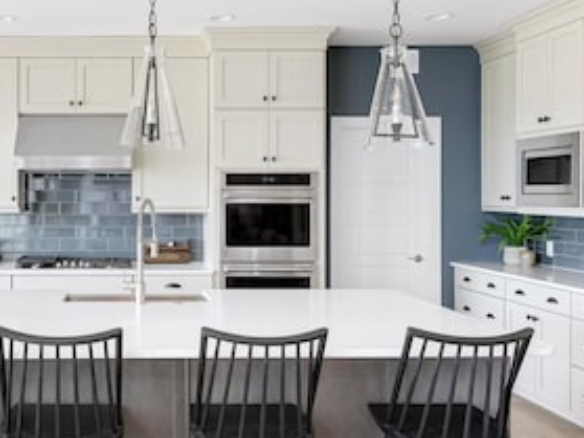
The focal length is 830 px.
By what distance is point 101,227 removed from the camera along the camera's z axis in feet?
20.1

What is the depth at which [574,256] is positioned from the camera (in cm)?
595

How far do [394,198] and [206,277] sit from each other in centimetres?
172

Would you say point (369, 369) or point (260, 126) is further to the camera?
point (260, 126)

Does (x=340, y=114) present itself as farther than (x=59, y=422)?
Yes

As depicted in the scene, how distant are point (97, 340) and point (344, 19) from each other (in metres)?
3.66

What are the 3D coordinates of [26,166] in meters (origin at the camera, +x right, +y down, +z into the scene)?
(-1.84, -0.37, 5.54)

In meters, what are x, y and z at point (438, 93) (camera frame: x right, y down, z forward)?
(1.09, -0.96, 6.64)

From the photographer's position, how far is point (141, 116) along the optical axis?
3109 mm

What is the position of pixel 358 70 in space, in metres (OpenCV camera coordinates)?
(0.49, -1.13, 6.49)

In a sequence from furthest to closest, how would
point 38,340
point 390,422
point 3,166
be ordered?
point 3,166 > point 390,422 > point 38,340

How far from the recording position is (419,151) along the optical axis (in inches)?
258

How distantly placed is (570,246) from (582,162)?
3.07 ft

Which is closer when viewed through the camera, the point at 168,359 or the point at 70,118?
the point at 168,359

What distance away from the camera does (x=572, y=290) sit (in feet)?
16.3

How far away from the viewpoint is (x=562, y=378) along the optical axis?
5173mm

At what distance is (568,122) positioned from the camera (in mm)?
5370

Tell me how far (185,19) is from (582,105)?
8.19ft

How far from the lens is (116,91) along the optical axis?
5825 mm

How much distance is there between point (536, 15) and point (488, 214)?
64.7 inches

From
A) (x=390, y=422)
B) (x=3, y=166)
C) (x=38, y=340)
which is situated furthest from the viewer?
(x=3, y=166)

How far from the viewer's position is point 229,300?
3780mm

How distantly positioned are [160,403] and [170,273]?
2616 millimetres
